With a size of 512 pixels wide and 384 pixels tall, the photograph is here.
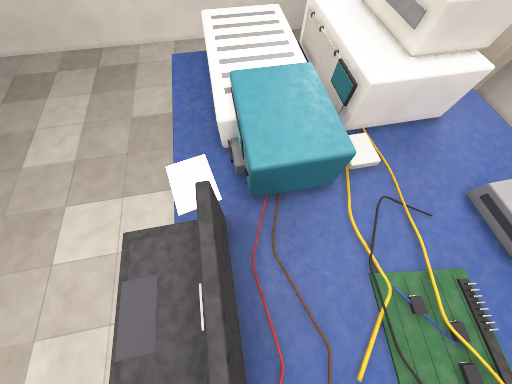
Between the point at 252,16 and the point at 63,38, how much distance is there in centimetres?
297.6

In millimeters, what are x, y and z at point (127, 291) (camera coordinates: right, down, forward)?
(-511, 396, 771)

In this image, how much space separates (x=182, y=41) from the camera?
283.0 centimetres

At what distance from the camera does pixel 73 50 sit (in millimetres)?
2708

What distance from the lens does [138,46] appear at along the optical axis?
2.766 m

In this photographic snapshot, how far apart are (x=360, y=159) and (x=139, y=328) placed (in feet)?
4.053

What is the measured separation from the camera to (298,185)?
3.052 ft

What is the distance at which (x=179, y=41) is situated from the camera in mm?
2829

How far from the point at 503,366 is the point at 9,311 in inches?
108.63

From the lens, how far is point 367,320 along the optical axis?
2.502 ft

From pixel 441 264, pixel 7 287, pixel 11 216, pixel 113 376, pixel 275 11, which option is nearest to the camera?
pixel 113 376

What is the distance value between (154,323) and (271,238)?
0.557 metres

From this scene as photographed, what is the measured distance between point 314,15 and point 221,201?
132.0 cm

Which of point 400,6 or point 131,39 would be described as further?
point 131,39

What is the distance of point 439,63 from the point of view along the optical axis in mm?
942

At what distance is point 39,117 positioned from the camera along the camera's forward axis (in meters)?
2.179

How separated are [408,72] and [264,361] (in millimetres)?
1379

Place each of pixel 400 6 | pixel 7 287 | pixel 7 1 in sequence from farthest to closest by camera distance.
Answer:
pixel 7 1
pixel 7 287
pixel 400 6

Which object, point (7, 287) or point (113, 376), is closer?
point (113, 376)

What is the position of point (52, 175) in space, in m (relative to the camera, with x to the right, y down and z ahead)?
(-1.964, -0.159, 1.869)

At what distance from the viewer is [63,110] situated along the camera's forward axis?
222.8cm

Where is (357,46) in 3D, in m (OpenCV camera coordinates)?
(0.521, -0.747, 0.994)
